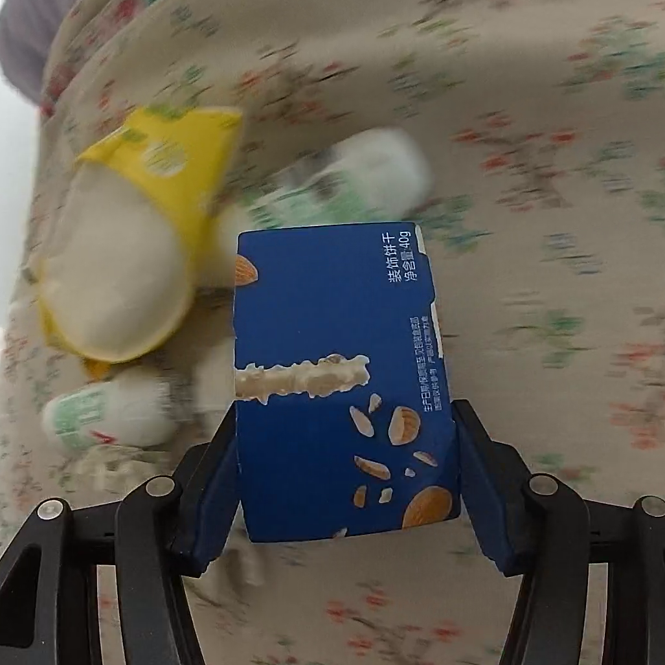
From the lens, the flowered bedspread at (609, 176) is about 6 inches away.
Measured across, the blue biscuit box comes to 2 inches.
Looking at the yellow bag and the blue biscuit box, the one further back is the yellow bag.
